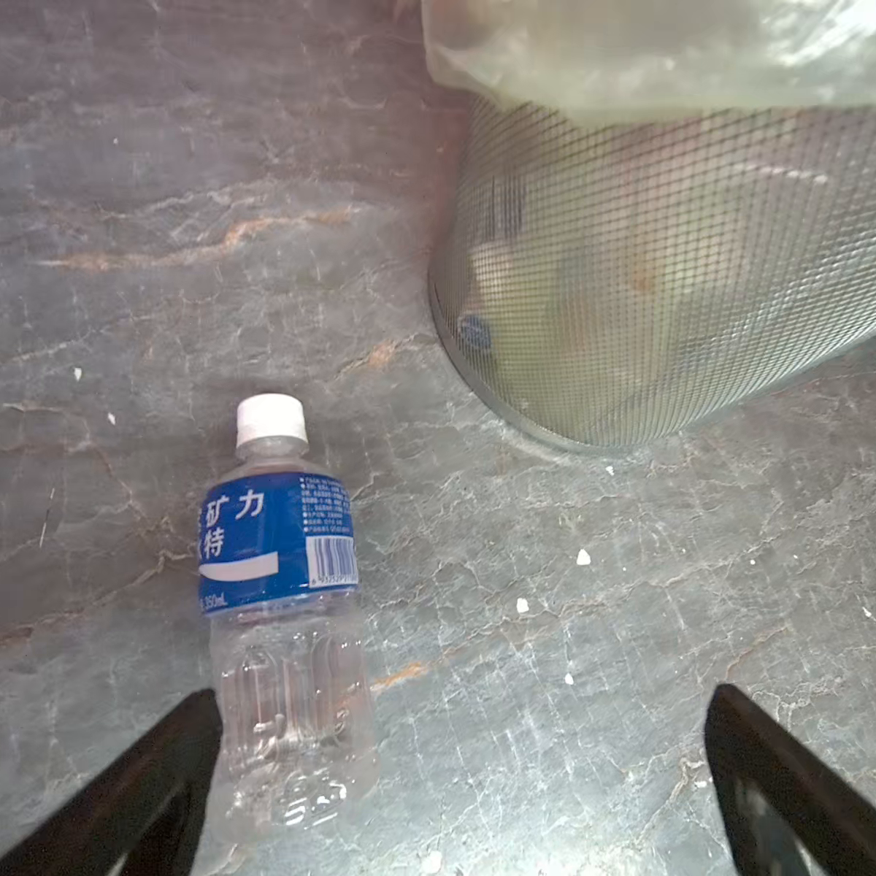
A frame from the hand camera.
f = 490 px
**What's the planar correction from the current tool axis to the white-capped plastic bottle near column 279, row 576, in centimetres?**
7.0 left; 4.3 down

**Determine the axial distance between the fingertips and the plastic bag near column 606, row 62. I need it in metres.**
0.056

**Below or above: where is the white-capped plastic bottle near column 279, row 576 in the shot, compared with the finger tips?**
Above

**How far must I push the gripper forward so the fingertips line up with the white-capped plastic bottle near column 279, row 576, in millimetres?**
83

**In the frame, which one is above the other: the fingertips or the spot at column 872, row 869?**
The fingertips

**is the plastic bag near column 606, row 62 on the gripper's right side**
Yes

